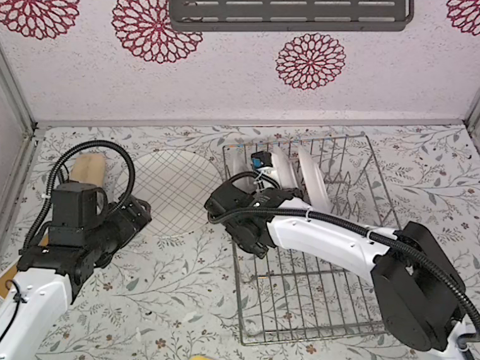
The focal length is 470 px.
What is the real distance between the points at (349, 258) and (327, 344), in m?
0.369
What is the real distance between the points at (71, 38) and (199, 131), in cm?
37.6
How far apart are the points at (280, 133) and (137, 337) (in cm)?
60.9
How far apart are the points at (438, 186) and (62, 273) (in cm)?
88.9
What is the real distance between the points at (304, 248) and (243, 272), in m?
0.349
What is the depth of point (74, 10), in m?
1.022
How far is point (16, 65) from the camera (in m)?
1.136
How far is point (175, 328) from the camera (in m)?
0.897
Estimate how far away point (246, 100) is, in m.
1.236
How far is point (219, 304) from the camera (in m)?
0.929
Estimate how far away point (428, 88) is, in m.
1.213
